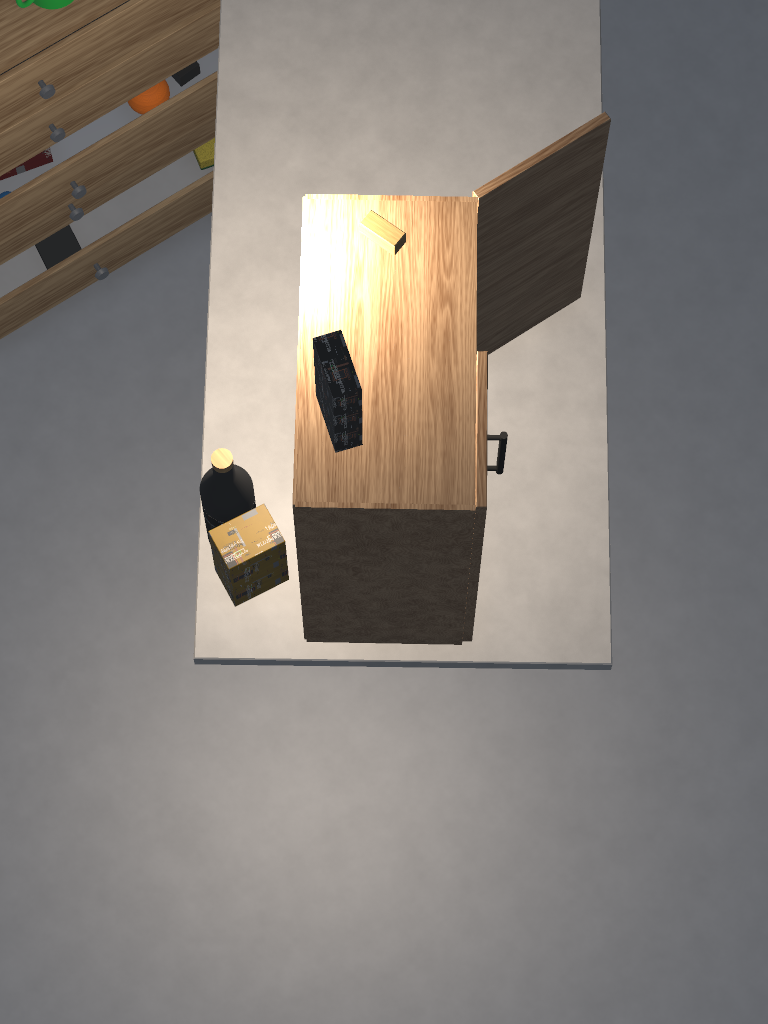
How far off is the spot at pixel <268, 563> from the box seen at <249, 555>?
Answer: 0.06 metres
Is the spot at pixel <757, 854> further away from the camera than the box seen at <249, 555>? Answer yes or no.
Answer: yes
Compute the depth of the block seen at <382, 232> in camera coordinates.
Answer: 3.35 metres
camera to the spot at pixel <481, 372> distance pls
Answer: 3.31 metres
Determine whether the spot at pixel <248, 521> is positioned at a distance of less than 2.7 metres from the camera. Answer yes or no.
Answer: no
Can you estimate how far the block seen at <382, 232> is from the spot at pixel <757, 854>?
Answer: 1.68 metres
